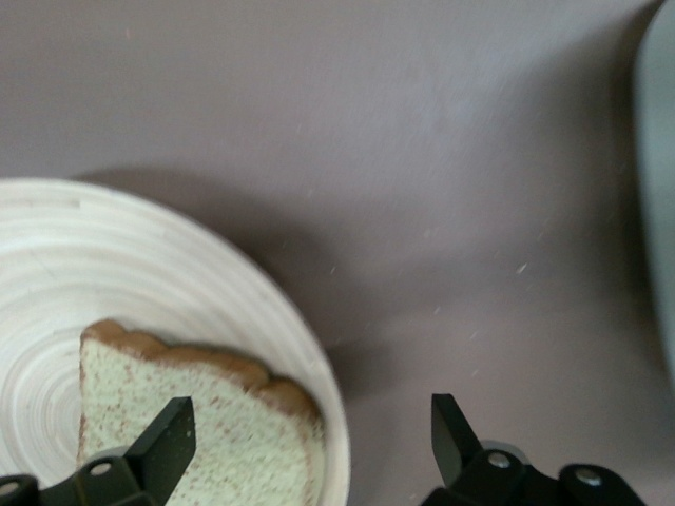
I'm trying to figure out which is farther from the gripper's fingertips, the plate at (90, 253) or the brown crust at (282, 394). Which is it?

plate

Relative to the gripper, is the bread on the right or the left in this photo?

left

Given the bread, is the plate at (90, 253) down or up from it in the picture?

up

